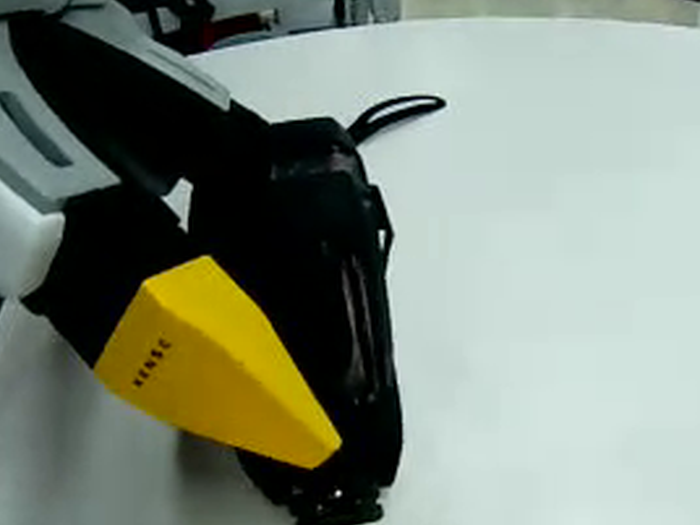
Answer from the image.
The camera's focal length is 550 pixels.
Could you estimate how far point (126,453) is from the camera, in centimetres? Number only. 16.7
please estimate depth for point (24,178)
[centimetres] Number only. 8.9
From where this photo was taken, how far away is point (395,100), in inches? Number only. 12.7
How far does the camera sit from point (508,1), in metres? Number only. 3.030
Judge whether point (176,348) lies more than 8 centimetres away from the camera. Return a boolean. True
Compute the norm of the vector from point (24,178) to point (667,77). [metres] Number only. 0.441
